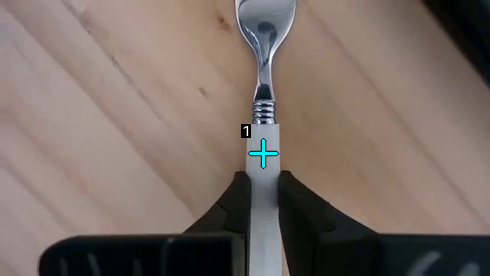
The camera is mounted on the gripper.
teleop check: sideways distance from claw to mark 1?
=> 0.3 cm to the left
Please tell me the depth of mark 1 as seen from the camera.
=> Approx. 9.5 cm
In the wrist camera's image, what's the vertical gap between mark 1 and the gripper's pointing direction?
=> 1.7 cm up
